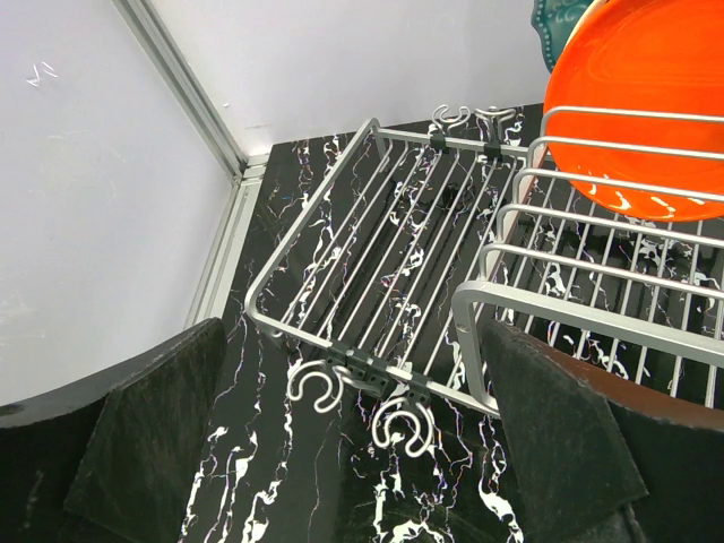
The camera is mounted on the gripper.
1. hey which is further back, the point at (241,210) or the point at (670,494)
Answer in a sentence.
It would be the point at (241,210).
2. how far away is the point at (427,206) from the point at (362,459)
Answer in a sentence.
I get 0.319 metres.
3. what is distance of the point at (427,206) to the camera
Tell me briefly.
Maybe 0.573 metres.
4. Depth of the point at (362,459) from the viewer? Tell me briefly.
Close to 0.414 metres.
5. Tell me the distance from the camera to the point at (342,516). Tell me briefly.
Depth: 0.391 metres.
